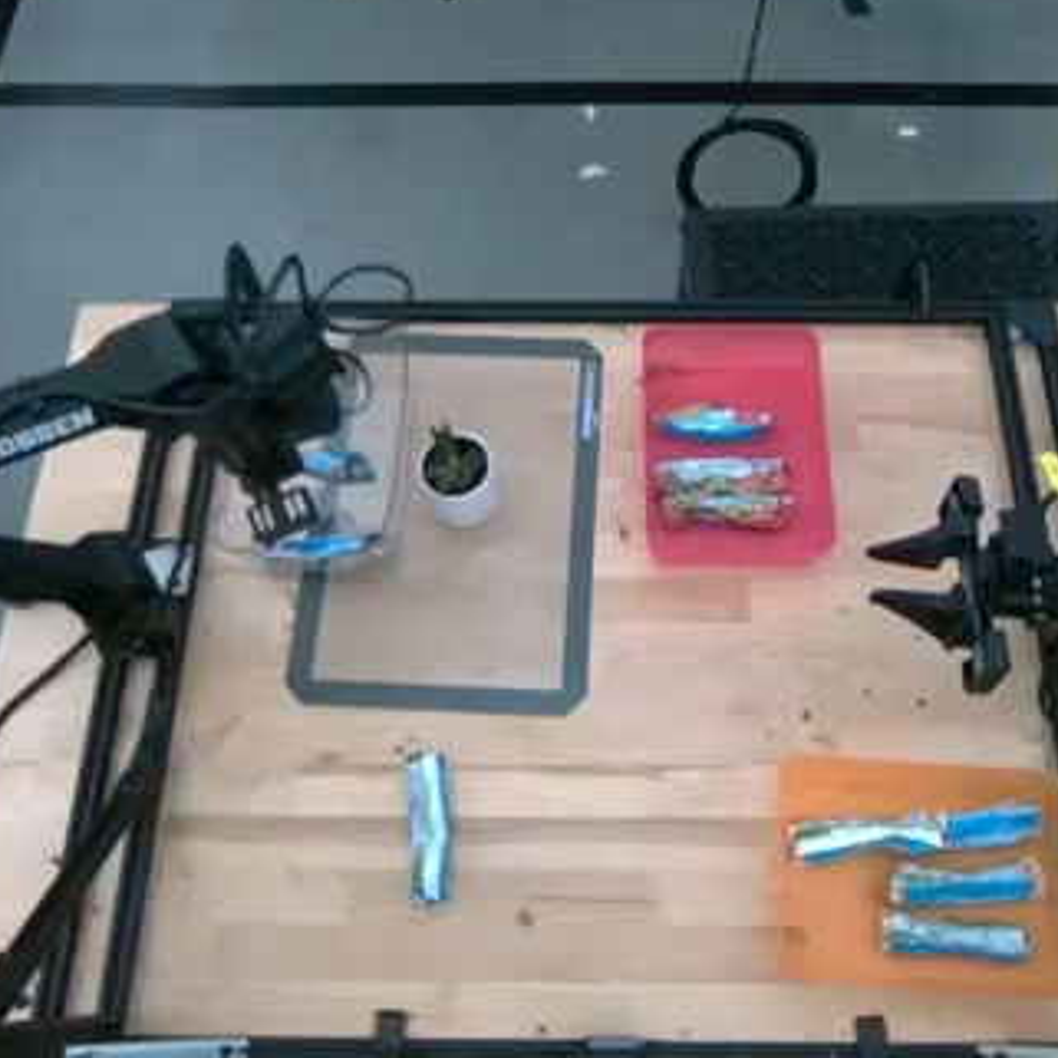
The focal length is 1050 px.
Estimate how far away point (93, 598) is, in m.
0.894
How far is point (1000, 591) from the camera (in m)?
0.831
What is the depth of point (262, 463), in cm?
91.0
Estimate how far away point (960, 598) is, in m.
0.825
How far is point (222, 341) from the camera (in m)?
0.800
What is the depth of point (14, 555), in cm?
82.5
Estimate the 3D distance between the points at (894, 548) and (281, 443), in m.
0.521
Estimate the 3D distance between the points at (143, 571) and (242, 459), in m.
0.144
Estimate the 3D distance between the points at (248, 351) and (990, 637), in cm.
60.7
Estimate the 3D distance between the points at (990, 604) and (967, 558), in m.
0.046
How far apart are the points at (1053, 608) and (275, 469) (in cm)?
66.4
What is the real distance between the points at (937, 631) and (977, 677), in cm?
5.8
